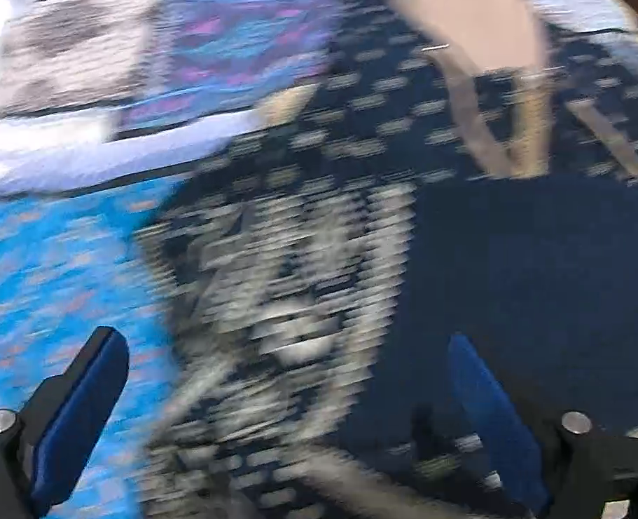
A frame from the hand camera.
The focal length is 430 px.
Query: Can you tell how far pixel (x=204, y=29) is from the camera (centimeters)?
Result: 40.6 centimeters
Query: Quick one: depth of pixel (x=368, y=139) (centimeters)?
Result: 25.4 centimeters
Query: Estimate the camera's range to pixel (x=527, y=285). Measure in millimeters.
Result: 219 millimeters
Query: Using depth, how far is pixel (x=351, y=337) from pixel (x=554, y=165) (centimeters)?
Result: 16.6 centimeters
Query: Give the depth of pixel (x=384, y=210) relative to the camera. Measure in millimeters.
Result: 247 millimeters
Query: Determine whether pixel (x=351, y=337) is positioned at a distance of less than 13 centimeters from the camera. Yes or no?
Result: no
